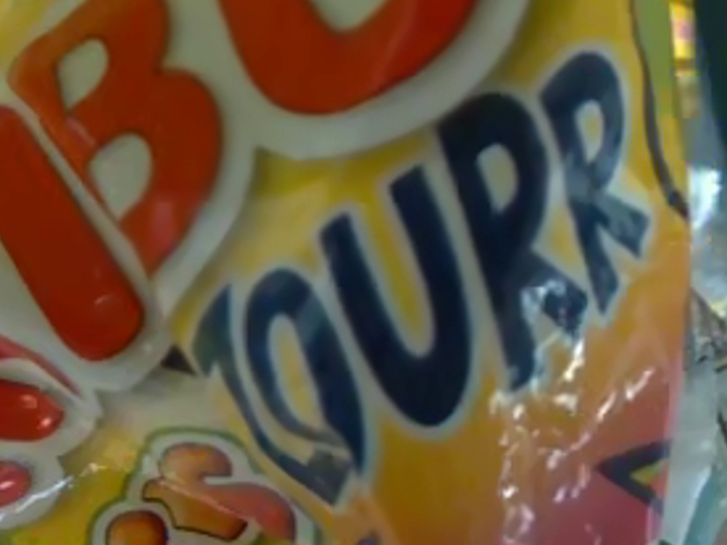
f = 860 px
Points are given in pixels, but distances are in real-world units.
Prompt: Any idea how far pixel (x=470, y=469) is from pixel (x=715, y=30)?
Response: 0.225 meters.

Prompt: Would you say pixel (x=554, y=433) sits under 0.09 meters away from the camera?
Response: Yes.

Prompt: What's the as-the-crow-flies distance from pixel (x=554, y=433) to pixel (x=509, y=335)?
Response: 0.006 meters.

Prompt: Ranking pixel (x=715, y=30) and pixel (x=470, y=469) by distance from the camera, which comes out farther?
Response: Pixel (x=715, y=30).

